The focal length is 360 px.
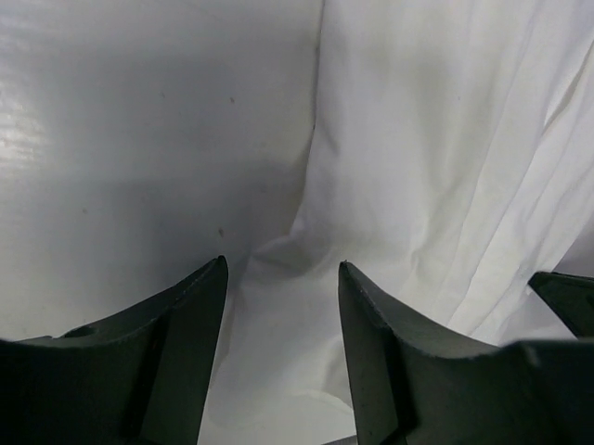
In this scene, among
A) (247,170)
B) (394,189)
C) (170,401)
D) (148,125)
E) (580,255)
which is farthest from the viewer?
(580,255)

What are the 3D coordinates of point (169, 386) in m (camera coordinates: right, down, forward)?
(-0.030, 0.038, 0.086)

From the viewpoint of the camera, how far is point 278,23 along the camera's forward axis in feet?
0.39

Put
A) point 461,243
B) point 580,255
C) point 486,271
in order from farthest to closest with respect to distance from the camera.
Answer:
point 580,255
point 486,271
point 461,243

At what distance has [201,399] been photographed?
0.379 feet

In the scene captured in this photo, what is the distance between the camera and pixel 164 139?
0.393 feet

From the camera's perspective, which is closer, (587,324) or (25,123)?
(25,123)

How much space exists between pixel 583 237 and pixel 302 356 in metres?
0.24

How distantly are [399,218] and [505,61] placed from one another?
0.285 feet

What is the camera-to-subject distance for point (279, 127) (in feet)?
0.44

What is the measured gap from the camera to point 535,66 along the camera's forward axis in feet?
0.58

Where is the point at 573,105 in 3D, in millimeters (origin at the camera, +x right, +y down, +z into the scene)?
(154, -66, 199)

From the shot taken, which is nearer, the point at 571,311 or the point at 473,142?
the point at 473,142

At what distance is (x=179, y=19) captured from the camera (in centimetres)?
10.6

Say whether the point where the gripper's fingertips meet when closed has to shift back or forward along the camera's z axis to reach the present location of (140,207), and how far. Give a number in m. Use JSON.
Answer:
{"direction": "back", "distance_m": 0.022}

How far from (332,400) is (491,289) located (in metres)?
0.13

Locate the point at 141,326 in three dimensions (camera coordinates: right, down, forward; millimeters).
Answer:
(-33, 22, 78)

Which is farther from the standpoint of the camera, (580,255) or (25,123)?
(580,255)

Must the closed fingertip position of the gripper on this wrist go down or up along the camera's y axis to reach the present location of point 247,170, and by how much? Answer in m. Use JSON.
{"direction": "up", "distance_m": 0.038}

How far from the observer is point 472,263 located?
0.726 feet

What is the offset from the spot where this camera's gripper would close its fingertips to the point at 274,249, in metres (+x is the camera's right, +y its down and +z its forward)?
(-0.004, -0.007, 0.011)

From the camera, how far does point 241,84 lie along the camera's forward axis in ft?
0.40

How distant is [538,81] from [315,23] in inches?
5.09

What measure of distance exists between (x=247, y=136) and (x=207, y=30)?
0.119ft

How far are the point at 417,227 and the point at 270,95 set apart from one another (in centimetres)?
10.6

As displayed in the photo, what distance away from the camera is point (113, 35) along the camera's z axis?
0.331 ft

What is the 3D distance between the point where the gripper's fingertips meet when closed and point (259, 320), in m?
0.04
